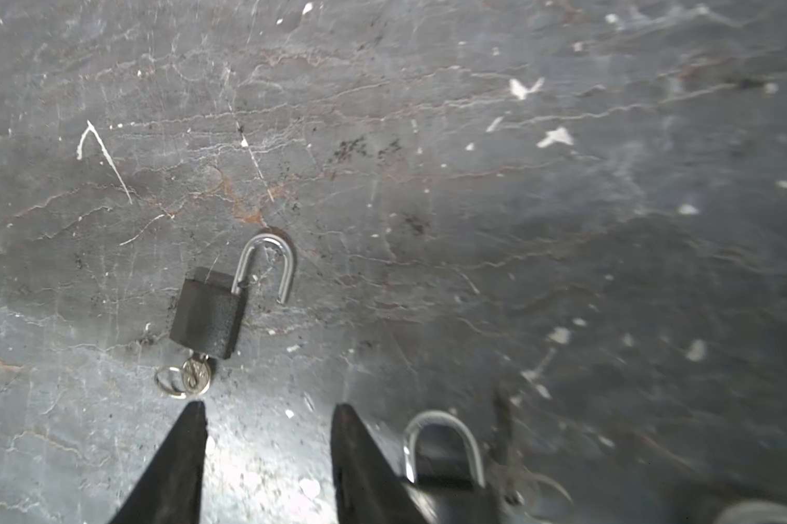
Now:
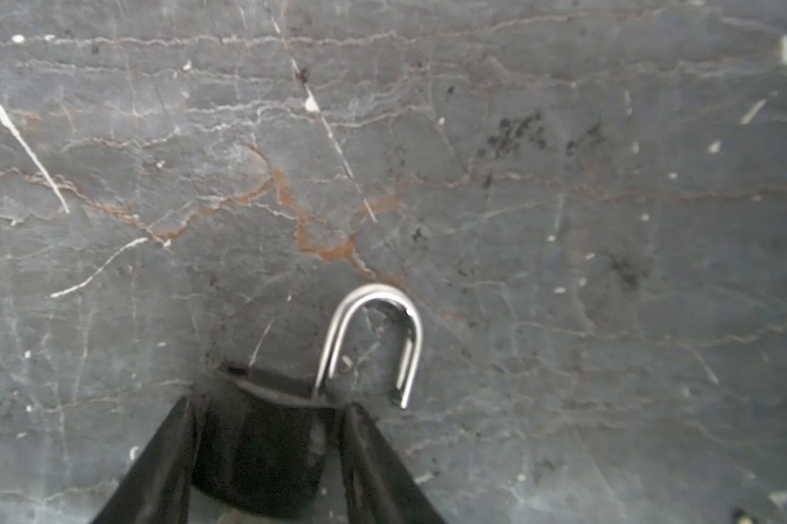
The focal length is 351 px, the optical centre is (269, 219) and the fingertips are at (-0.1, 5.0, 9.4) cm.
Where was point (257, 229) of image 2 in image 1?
[214, 207]
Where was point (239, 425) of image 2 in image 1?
[191, 303]
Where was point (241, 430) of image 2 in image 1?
[191, 306]
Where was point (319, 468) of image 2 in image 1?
[232, 333]
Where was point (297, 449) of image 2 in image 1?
[216, 315]
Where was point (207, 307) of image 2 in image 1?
[188, 249]
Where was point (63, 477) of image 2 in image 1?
[115, 338]
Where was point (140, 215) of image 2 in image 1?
[162, 203]
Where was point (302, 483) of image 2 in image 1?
[219, 334]
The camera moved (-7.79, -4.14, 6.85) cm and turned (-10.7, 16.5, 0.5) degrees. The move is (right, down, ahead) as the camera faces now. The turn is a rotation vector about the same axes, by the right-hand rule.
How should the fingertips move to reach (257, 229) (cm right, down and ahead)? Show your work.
Match in image 1: (214, 207)
Lens distortion: small
Corrected for the turn = (214, 207) rotated by (10.7, -16.5, -0.5) degrees = (99, 136)
Parallax in x = 99 - 257 = -158 px
Pixels from centre = 99 - 269 = -170 px
Depth = (focal length · move right - pixels from centre · move ahead) / parallax = (351 · (-7.79) - (-170) · 6.85) / (-158) = (-2734.29 - (-1164.5)) / (-158) = -1569.79 / (-158) = 9.9 cm
Right of the camera = (x - centre x) · depth / focal length = (257 - 269) · 9.9 / 351 = -0.3 cm
Down from the camera = (y - centre y) · depth / focal length = (229 - 219) · 9.9 / 351 = 0.3 cm
From the fingertips = (right, down, depth) - fingertips = (-0.3, 0.3, 9.9) - (-0.1, 5.0, 9.4) = (-0.2, -4.7, 0.5) cm
Between the fingers? no
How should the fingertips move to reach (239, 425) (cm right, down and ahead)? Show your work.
Match in image 1: (191, 303)
Lens distortion: small
Corrected for the turn = (191, 303) rotated by (10.7, -16.5, -0.5) degrees = (79, 242)
Parallax in y = 242 - 425 = -183 px
Pixels from centre = 242 - 219 = 23 px
Depth = (focal length · move down - pixels from centre · move ahead) / parallax = (351 · (-4.14) - 23 · 6.85) / (-183) = (-1453.14 - 157.55) / (-183) = -1610.69 / (-183) = 8.8 cm
Right of the camera ≈ -0.7 cm
Down from the camera ≈ 4.9 cm
From the fingertips = (right, down, depth) - fingertips = (-0.7, 4.9, 8.8) - (-0.1, 5.0, 9.4) = (-0.6, -0.1, -0.6) cm
Between the fingers? yes
